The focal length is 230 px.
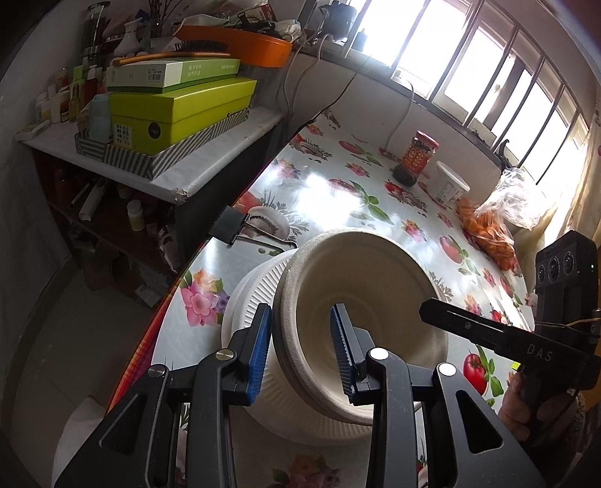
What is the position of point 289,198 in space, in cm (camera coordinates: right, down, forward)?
(-1.3, -7.5, 31.4)

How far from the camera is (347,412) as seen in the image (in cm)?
9.2

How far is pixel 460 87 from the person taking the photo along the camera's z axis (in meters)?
0.461

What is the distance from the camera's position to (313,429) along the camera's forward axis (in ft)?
0.398

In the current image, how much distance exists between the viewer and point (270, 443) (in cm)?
12.5

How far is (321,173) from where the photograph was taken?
39.0 centimetres

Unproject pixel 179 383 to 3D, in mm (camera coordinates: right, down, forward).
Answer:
(-43, 47, 65)

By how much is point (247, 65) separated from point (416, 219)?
0.495 meters

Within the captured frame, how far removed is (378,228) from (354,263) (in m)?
0.191

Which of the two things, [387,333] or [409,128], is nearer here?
[387,333]

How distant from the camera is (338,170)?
1.393ft

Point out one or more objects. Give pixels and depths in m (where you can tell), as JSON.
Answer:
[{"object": "binder clip", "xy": [229, 225], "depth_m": 0.247}, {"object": "window", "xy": [488, 75]}]

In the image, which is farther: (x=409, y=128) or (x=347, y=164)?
(x=409, y=128)

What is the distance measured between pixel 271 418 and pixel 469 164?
0.826 meters

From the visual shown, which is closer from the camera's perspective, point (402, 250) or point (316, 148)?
point (402, 250)

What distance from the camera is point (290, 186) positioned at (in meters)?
0.333

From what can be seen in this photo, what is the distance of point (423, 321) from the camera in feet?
0.481

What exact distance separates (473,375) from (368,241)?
26.1 cm
